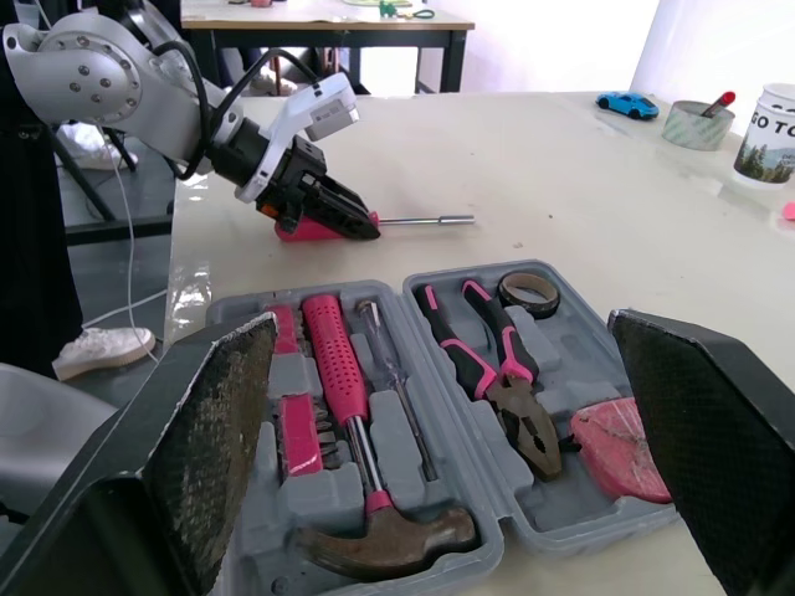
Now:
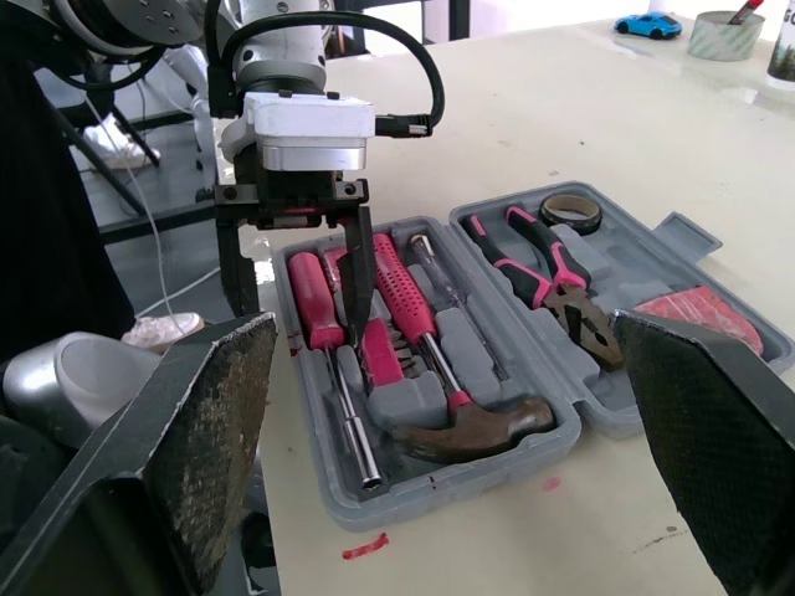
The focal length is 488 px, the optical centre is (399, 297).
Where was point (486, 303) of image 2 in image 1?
[424, 389]
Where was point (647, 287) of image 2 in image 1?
[594, 387]
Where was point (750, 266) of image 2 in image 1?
hidden
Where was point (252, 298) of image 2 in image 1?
hidden
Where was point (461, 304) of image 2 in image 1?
[399, 386]
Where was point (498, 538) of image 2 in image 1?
out of view
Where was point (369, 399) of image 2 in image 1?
[280, 490]
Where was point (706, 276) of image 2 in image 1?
hidden
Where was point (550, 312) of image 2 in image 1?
[491, 406]
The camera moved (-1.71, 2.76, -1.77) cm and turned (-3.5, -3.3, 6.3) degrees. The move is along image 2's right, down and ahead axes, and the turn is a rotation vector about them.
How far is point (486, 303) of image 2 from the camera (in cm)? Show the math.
In image 1: (424, 389)
Lens distortion: small
Corrected for the turn = (424, 389) rotated by (3.5, 3.3, -6.3) degrees = (460, 354)
Parallax in y = 354 - 303 = 51 px
Pixels from centre = 354 - 297 = 57 px
Depth = (focal length · move down - pixels from centre · move ahead) / parallax = (488 · 2.76 - 57 · (-1.77)) / 51 = (1346.88 - (-100.89)) / 51 = 1447.77 / 51 = 28.4 cm
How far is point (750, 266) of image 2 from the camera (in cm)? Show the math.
In image 1: hidden, so can't triangulate
Estimated depth ≈ 32.1 cm
